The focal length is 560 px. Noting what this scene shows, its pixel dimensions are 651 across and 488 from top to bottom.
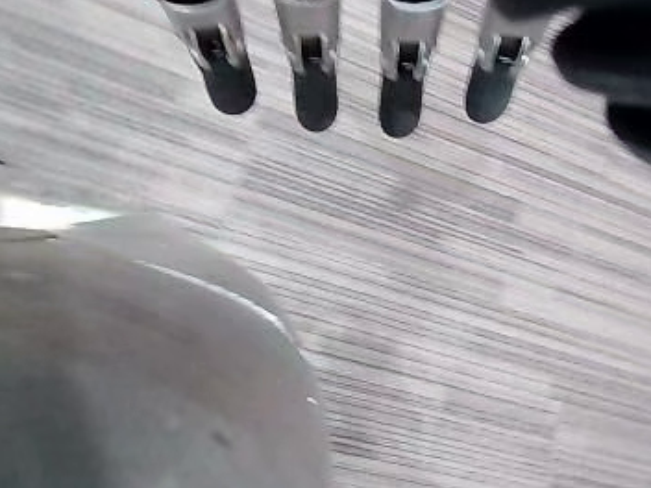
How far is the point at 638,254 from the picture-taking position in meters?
0.733

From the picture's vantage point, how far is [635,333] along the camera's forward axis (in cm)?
71.7

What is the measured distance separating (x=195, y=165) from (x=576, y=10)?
55.9cm

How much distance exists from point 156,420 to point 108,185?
0.481 m

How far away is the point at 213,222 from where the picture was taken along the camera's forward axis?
60.7 centimetres

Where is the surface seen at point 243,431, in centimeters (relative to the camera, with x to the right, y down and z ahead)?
(-2.3, 5.2, 15.8)

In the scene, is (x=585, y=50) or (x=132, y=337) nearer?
(x=585, y=50)

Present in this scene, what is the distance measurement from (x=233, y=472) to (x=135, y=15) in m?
0.563

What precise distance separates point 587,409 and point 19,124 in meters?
0.711

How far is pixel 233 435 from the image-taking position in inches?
6.02

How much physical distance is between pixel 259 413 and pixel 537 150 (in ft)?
2.112

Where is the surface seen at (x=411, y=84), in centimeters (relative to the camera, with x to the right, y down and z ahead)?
(2.4, -4.3, 15.2)

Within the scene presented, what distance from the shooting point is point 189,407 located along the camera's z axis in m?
0.143

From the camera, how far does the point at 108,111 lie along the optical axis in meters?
0.582

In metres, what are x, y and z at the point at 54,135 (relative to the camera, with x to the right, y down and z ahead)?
(-0.254, -0.102, 0.567)

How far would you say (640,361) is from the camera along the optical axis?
2.344 feet

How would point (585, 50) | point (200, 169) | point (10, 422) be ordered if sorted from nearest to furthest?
1. point (585, 50)
2. point (10, 422)
3. point (200, 169)

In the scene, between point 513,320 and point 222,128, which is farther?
point 513,320

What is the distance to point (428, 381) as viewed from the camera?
64.6cm

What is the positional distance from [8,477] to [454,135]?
2.132ft

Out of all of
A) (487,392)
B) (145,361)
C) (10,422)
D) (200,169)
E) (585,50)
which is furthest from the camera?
(487,392)

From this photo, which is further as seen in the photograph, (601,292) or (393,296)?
(601,292)

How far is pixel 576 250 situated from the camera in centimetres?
71.1
